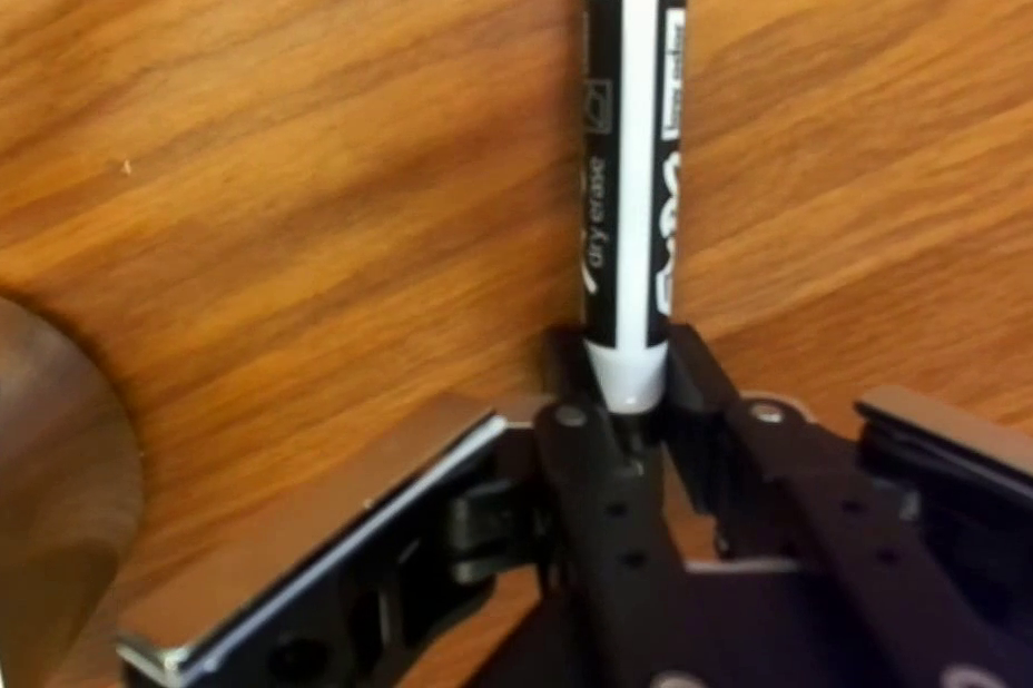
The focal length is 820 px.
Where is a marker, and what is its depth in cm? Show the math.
Position in the image: (626, 249)
Opposite edges: (585, 151), (678, 151)
Size in pixels = 678 - 585 = 93 px
True size: about 1.6 cm
Depth = focal length * true size / size in pixels = 820 * 1.6 / 93 = 14.1 cm
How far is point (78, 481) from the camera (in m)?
0.155
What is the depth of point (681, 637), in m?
0.076
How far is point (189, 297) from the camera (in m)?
0.176
